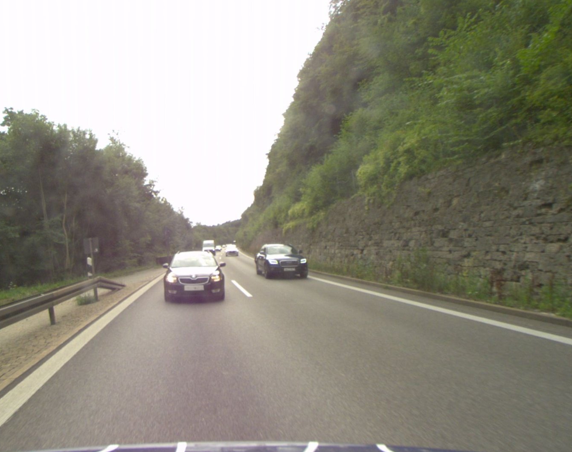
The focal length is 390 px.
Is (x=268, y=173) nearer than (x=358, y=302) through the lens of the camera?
No

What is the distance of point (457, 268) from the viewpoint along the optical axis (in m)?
12.6

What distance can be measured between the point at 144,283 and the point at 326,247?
11133mm

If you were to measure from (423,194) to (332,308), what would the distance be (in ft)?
21.9

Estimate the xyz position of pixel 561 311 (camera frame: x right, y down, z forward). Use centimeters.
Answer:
(480, 161, 867)

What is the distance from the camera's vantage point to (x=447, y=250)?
13.2 meters

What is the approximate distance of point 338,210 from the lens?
23519 mm

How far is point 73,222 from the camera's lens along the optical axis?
25.4 meters

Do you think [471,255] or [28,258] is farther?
[28,258]

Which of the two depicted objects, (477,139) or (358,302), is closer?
(358,302)

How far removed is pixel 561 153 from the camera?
10.4 meters

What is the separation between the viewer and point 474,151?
14.1m

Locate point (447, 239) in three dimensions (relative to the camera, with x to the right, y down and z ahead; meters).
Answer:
(4.50, 0.45, 13.31)

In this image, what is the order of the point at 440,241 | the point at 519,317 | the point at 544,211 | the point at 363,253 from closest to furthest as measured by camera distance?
the point at 519,317 < the point at 544,211 < the point at 440,241 < the point at 363,253

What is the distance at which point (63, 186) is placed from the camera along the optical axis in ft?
89.8

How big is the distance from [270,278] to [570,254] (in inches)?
462

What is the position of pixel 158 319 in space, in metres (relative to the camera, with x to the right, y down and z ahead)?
(-3.01, 2.18, 8.53)

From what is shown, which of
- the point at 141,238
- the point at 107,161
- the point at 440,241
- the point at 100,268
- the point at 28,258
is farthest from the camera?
the point at 141,238

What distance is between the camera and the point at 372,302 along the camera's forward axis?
37.6 feet

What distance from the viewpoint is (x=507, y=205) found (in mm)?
11461

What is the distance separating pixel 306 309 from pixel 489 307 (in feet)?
12.8

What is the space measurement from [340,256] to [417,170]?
6661 mm

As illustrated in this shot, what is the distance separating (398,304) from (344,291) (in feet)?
9.94
